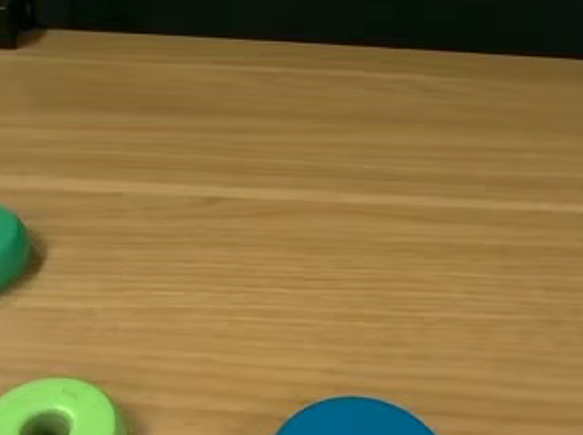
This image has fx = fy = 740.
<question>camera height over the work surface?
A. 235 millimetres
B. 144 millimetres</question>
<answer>A. 235 millimetres</answer>
